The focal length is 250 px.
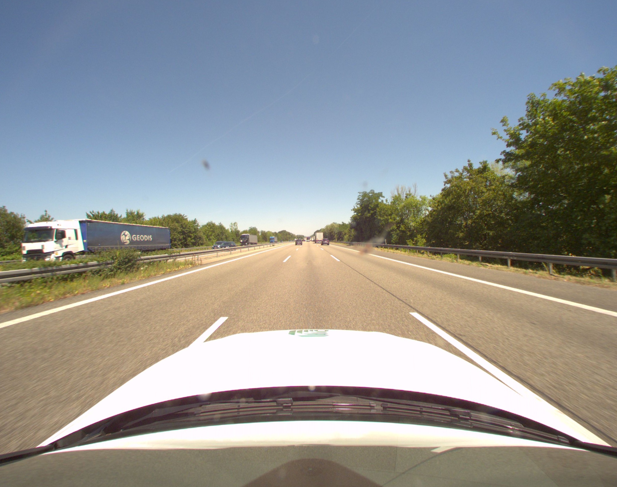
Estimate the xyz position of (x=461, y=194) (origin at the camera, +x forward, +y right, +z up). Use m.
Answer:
(20.58, 12.71, 4.05)

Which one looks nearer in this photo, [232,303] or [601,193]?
[232,303]

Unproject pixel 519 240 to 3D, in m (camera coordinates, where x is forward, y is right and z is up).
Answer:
(15.84, 13.41, 0.23)

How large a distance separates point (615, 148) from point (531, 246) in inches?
230

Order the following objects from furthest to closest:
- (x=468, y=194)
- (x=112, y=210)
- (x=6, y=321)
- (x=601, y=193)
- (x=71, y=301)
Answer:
1. (x=112, y=210)
2. (x=468, y=194)
3. (x=601, y=193)
4. (x=71, y=301)
5. (x=6, y=321)

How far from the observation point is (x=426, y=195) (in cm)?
3741

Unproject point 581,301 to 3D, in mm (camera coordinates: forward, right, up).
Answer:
(5731, 6226, -1307)

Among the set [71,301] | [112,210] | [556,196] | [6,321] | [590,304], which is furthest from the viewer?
[112,210]

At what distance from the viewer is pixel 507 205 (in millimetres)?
17569

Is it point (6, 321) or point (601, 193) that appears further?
point (601, 193)

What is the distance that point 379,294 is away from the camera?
662 cm

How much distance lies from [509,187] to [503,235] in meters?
3.31

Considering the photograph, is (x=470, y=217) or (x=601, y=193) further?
(x=470, y=217)

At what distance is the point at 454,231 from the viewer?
21572mm

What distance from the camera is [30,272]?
7.04 metres

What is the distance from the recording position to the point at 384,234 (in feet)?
135

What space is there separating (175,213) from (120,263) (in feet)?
174

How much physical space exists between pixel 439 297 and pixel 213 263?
1334 centimetres

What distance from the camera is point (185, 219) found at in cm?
5671

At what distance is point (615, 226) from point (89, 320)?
18161 mm

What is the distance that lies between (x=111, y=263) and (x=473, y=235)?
2384cm

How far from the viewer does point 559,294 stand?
6.42 metres

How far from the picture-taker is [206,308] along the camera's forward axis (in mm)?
5462
